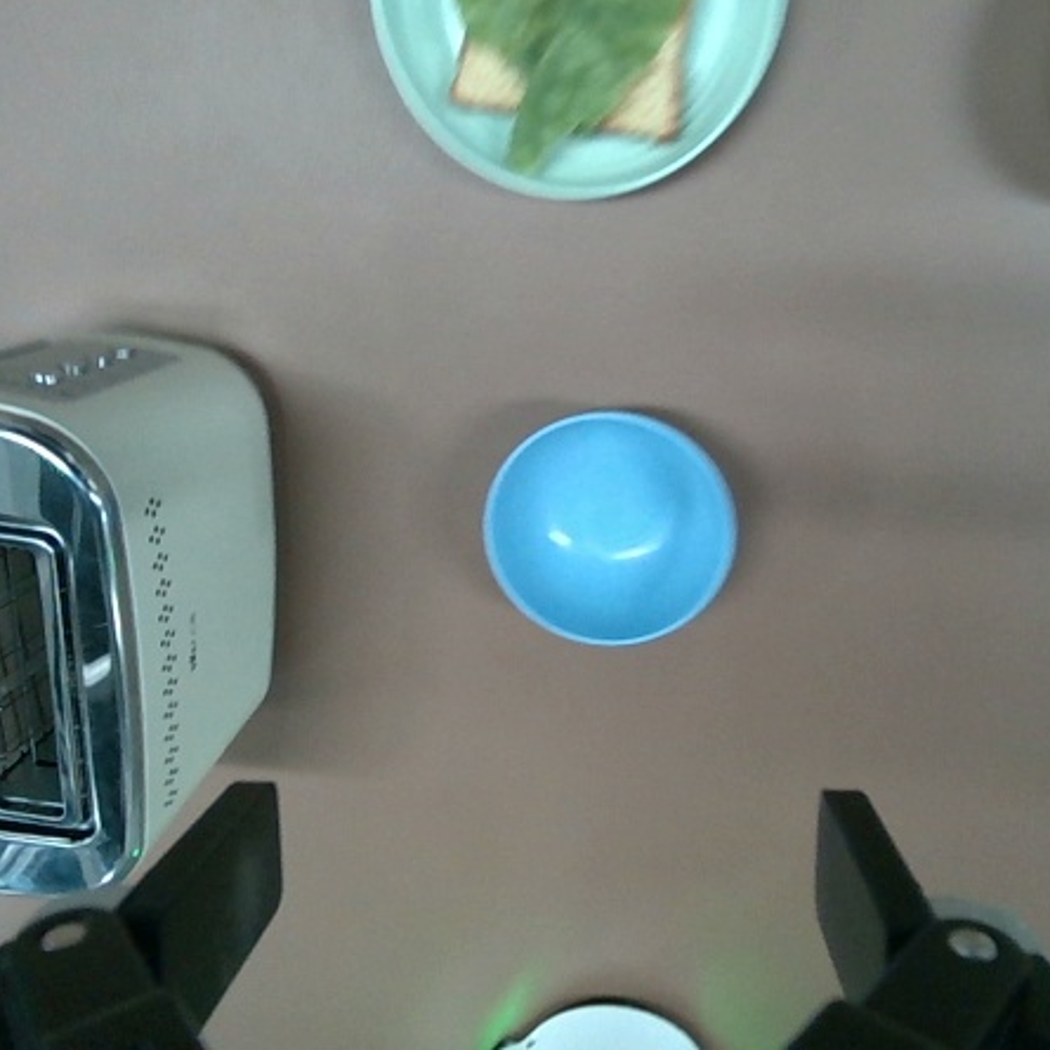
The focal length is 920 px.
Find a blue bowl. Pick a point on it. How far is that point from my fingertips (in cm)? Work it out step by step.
Where the fingertips would meet: at (551, 839), depth ≈ 16.4 cm
Blue bowl: at (609, 508), depth ≈ 54.6 cm
Ahead = object depth - fingertip depth = 54.6 - 16.4 = 38.2 cm
Right of the fingertips ≈ 1.1 cm
Down from the fingertips ≈ -5.4 cm
Distance = √(ahead² + right² + down²) = √(38.2² + 1.1² + (-5.4)²) = 38.6 cm
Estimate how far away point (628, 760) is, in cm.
60.8
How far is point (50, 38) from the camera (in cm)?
48.0
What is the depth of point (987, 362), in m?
0.507
